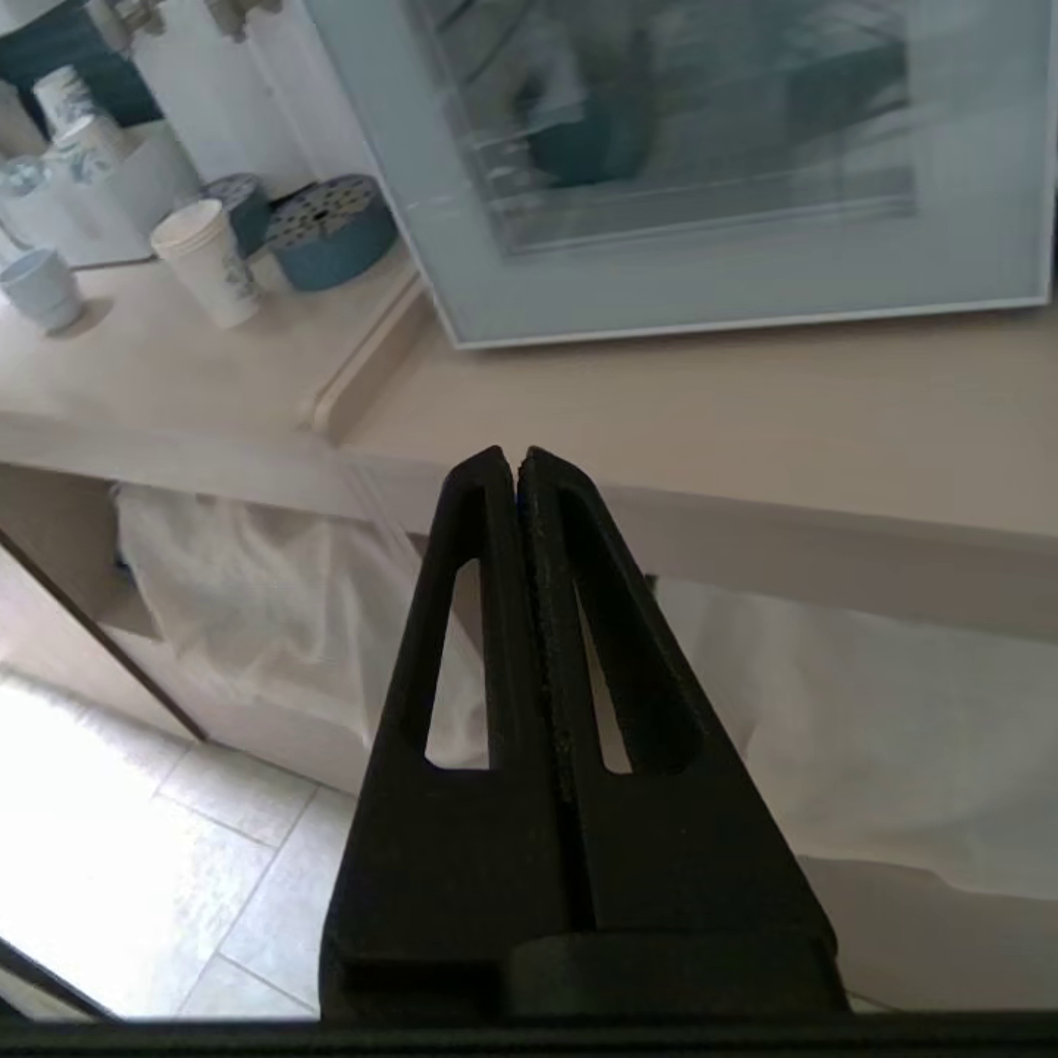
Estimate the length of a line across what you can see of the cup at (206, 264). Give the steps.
True size: about 11.6 cm
Opposite edges: (179, 209), (237, 326)
Apparent size = sqrt((237 - 179)^2 + (326 - 209)^2) = 131 px
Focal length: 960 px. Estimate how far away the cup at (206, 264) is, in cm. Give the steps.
Distance from the camera = focal length * true size / apparent size = 960 * 11.6 / 131 = 85.0 cm
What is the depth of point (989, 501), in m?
0.47
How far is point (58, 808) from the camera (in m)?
1.85
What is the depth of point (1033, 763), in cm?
71.1
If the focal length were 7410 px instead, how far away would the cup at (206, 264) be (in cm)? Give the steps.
Distance from the camera = focal length * true size / apparent size = 7410 * 11.6 / 131 = 656.2 cm
